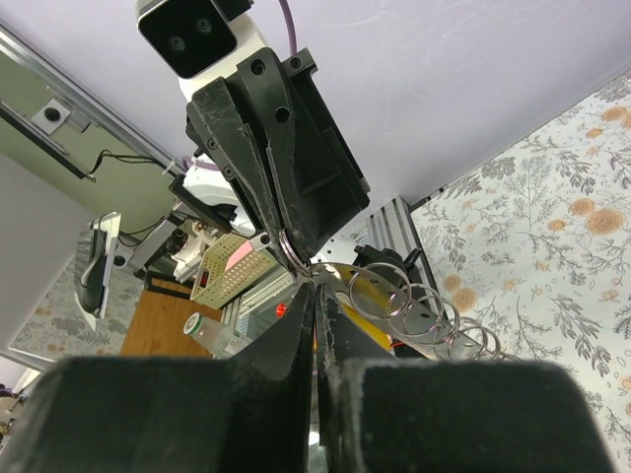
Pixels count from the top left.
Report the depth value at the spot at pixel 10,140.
about 2.23 m
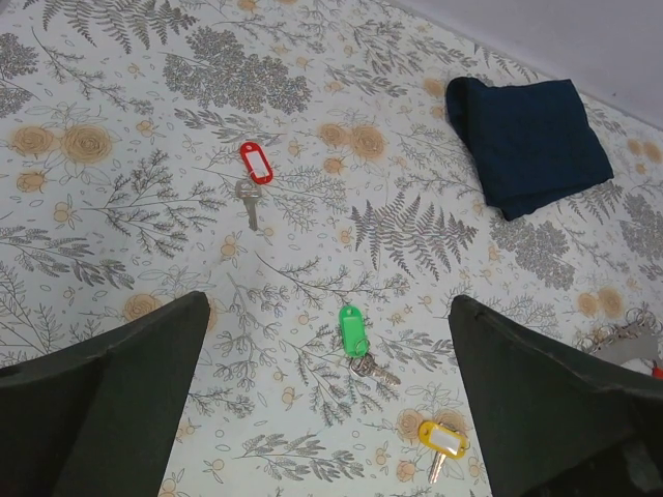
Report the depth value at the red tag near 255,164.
about 0.40 m
